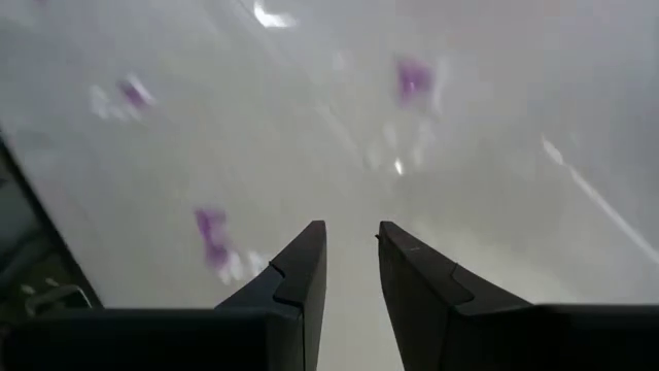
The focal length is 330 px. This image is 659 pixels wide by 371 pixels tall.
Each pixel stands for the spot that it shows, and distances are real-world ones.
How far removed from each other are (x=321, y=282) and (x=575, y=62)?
0.583 ft

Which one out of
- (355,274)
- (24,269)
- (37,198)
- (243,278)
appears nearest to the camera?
(355,274)

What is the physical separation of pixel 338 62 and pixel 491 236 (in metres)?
0.143

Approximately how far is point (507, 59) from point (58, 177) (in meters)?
0.416

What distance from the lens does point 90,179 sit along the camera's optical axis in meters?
0.324

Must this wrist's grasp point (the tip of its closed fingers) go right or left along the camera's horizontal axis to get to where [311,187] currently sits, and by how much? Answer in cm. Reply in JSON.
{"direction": "left", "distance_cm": 2.2}

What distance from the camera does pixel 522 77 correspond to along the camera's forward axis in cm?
18.0

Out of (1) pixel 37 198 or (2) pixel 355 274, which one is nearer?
(2) pixel 355 274

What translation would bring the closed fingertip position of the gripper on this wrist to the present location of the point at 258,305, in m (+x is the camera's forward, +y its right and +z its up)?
(-0.051, -0.022, -0.003)

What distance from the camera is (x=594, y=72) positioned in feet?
0.551

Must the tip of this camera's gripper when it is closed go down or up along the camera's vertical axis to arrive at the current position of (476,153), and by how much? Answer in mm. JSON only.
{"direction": "up", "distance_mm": 36}

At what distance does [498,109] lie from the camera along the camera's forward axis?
186 mm

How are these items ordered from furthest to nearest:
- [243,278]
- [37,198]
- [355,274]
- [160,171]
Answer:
[37,198]
[160,171]
[243,278]
[355,274]

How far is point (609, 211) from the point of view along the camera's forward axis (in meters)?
0.170

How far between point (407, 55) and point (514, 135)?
77mm

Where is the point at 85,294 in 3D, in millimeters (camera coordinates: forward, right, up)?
(327, -238, -110)

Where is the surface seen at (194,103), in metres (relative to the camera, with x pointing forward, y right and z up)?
(0.267, -0.107, 0.063)

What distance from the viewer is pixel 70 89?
32.5cm

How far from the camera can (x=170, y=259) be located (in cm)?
29.0

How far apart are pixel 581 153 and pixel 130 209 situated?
0.342m

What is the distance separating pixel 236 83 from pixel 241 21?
0.045 metres

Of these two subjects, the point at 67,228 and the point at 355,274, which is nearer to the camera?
the point at 355,274

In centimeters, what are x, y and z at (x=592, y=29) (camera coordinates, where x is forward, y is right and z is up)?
(16.7, 13.4, 7.7)

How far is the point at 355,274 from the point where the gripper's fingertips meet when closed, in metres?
0.124

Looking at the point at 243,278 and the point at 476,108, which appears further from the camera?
the point at 243,278

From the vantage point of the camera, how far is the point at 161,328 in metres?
0.035

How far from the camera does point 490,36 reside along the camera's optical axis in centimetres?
18.5
